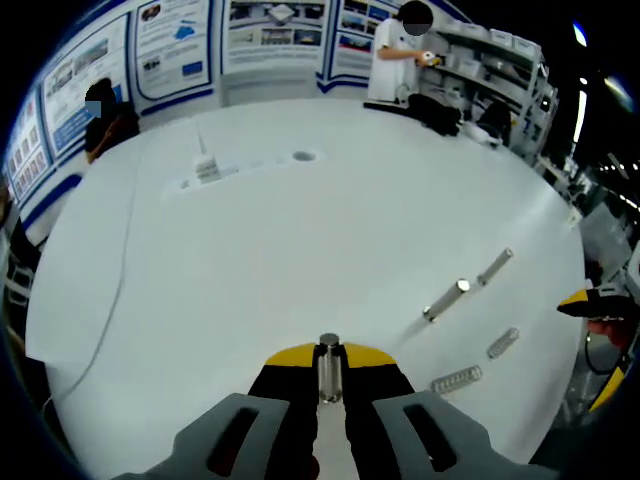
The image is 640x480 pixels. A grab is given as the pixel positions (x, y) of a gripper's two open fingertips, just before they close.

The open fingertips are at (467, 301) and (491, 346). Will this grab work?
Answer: No

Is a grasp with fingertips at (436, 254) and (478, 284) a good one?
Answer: No

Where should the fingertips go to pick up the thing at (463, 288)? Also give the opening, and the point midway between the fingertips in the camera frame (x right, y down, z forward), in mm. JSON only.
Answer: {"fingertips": [[432, 288], [455, 317]], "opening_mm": 34, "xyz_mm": [105, 50, 159]}

